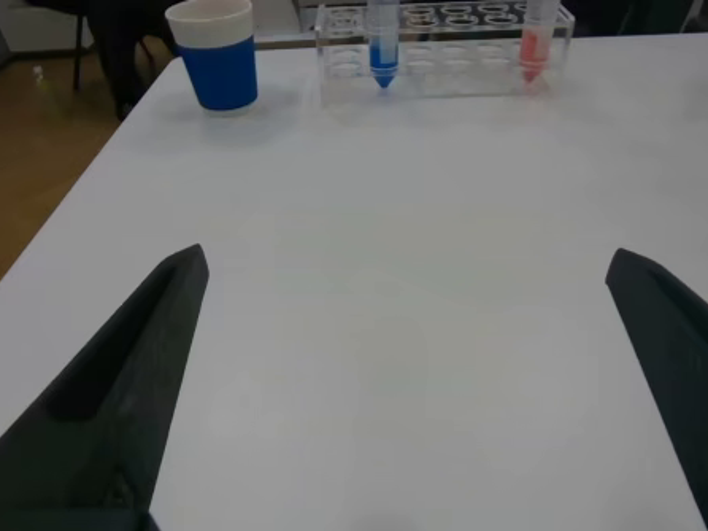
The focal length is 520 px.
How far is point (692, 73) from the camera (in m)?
0.537
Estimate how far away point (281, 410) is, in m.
0.255
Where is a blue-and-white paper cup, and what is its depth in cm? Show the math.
Location: (208, 23)
Opposite edges: (184, 57), (253, 53)
Apparent size = √((253 − 184)² + (57 − 53)²) = 69 px
Physical size ≈ 6.2 cm
Distance from the camera = focal length × physical size ÷ apparent size = 520 × 6.2 ÷ 69 = 46.7 cm
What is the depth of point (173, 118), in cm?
50.4
